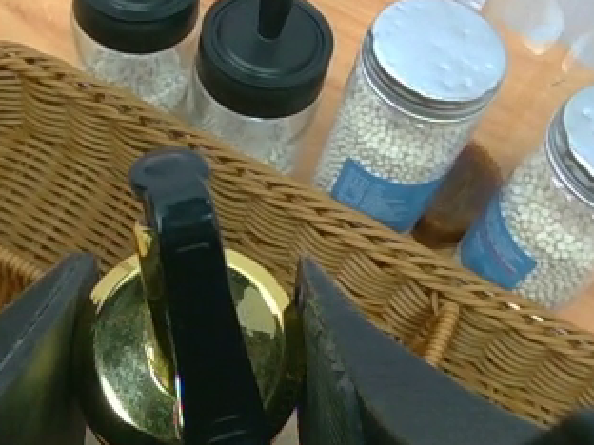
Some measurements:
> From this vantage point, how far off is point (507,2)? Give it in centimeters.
34 centimeters
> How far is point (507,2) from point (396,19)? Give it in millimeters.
45 millimeters
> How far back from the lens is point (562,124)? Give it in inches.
13 inches
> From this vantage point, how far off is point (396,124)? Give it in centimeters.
34 centimeters
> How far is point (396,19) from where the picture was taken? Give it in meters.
0.33 meters
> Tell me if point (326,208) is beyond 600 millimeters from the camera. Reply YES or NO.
NO
